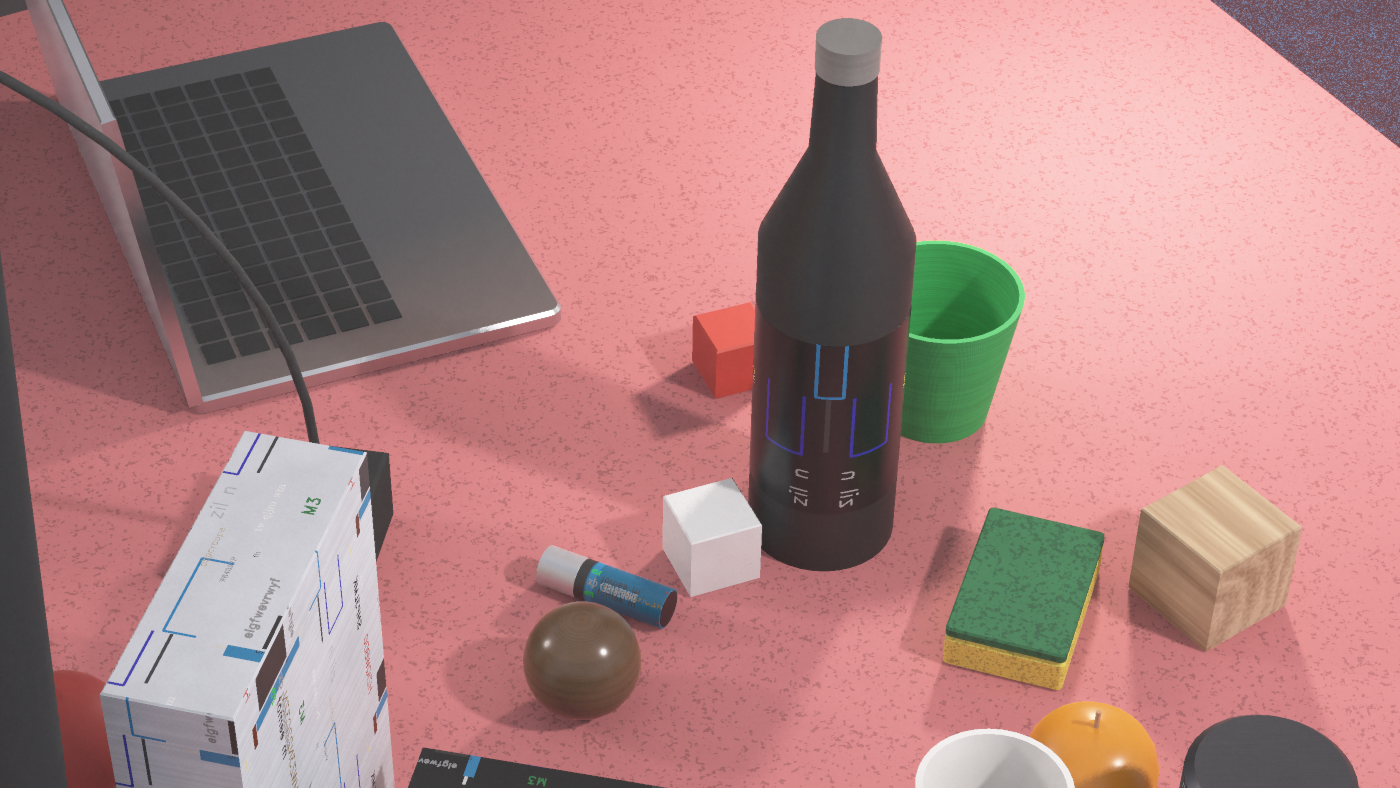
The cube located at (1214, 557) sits 138cm from the camera.
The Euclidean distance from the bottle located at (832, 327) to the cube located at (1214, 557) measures 22cm.
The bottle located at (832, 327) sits 134cm from the camera.
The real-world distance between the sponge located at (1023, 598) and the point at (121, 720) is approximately 50cm.
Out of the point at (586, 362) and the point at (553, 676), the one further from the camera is the point at (586, 362).
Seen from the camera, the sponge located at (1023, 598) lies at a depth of 139cm.
